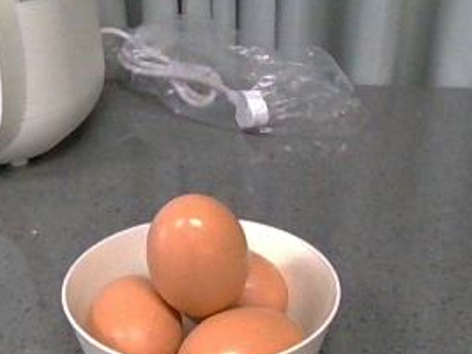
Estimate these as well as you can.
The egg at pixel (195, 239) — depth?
27.6 cm
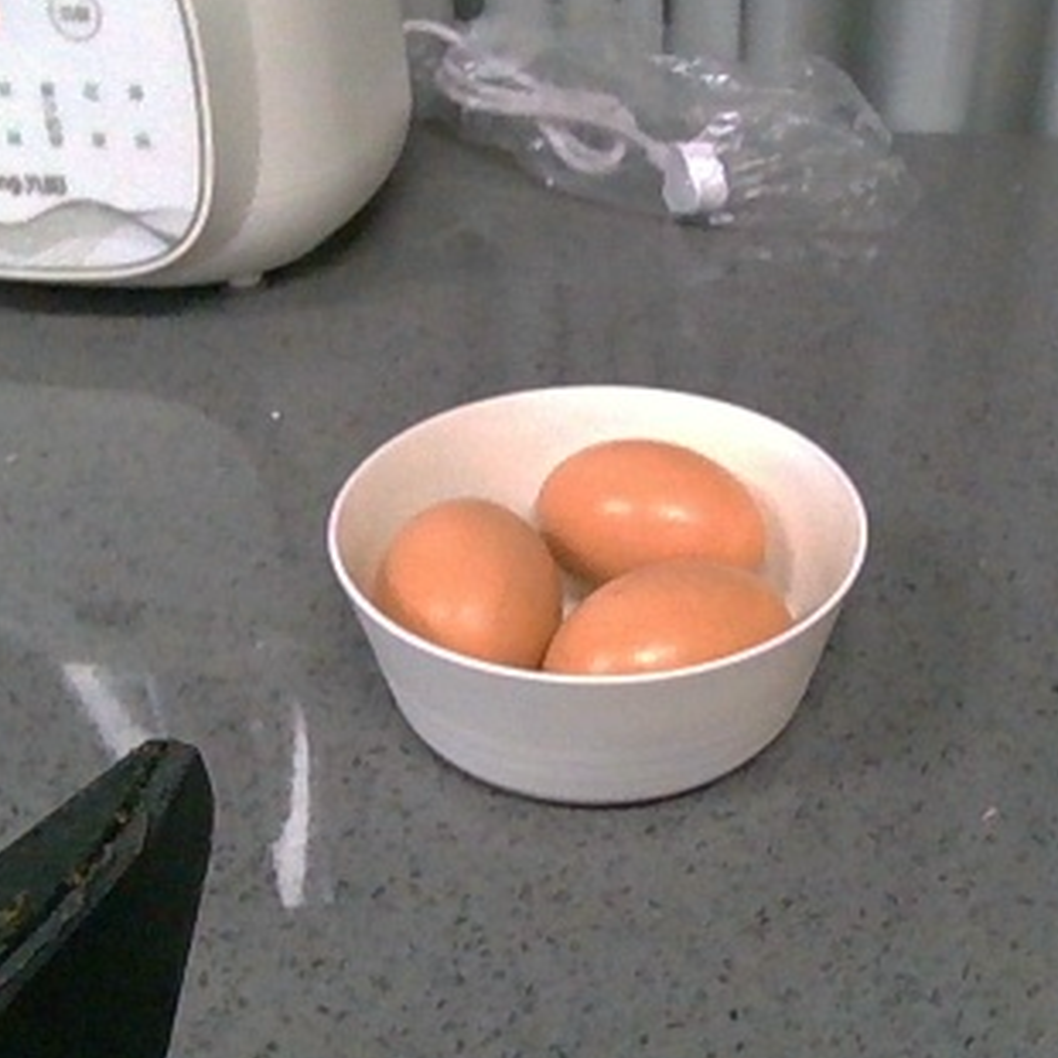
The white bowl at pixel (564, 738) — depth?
26.8 cm
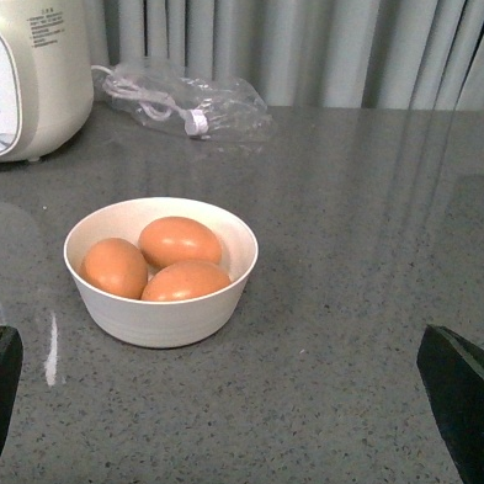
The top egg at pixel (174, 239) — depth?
32.5 cm
